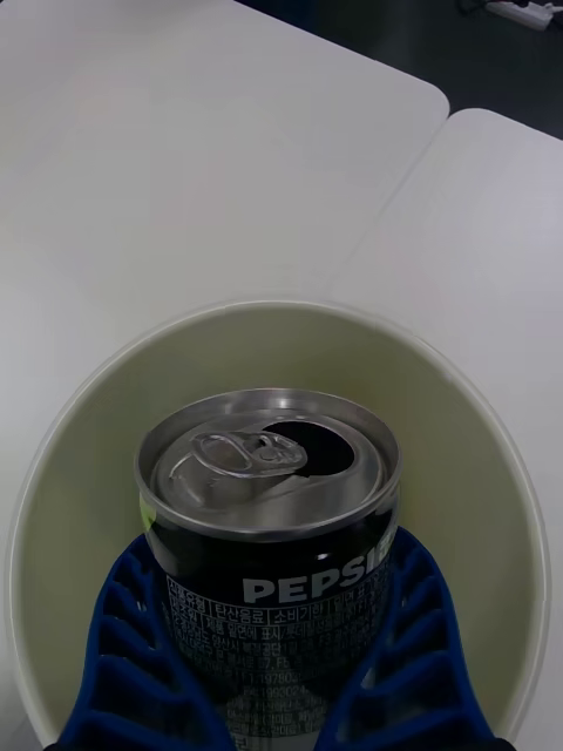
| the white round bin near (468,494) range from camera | 20.9 centimetres |
